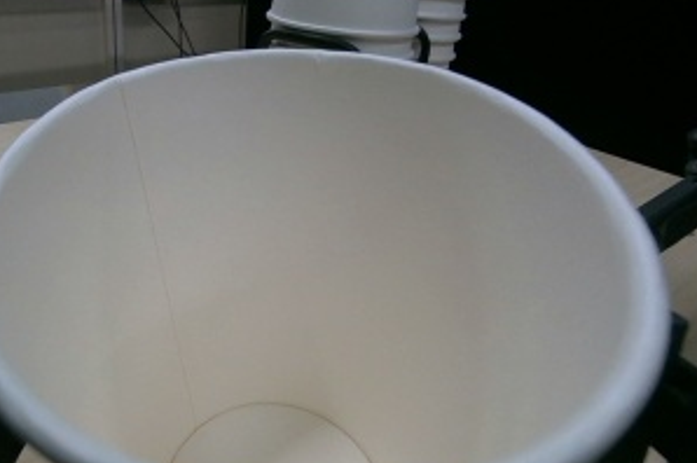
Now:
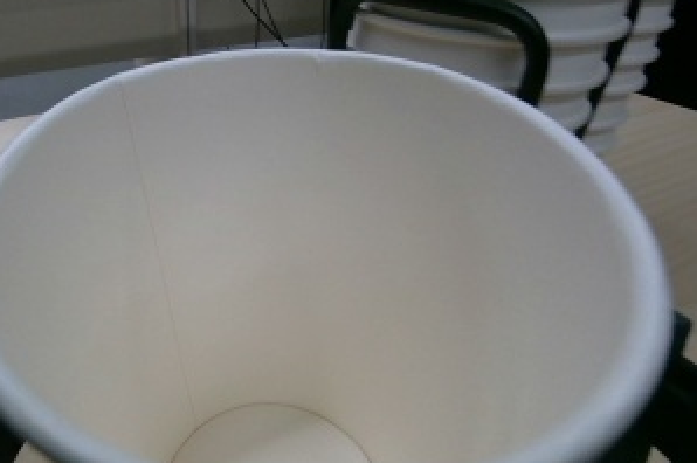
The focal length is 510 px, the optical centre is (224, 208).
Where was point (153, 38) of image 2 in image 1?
[82, 66]
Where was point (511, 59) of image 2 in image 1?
hidden
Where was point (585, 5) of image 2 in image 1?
[385, 44]
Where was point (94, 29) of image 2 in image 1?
[25, 56]
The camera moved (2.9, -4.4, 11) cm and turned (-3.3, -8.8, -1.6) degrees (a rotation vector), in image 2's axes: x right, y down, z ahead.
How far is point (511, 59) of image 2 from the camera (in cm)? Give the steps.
Same point in image 1: hidden, so can't triangulate
Depth by eye ≈ 14.4 cm
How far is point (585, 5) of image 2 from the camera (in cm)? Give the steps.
Same point in image 1: (385, 44)
Lens distortion: small
With the camera's turn undone = (385, 44) rotated by (3.3, 8.8, 1.6) degrees = (486, 5)
Disparity in x = 486 − 585 = -99 px
Pixels from centre = 486 − 224 = 262 px
Depth = (focal length × move right − pixels from centre × move ahead) / disparity = (510 × 2.9 − 262 × 11) / (-99) = (1479 − 2882) / (-99) = -1403 / (-99) = 14.2 cm
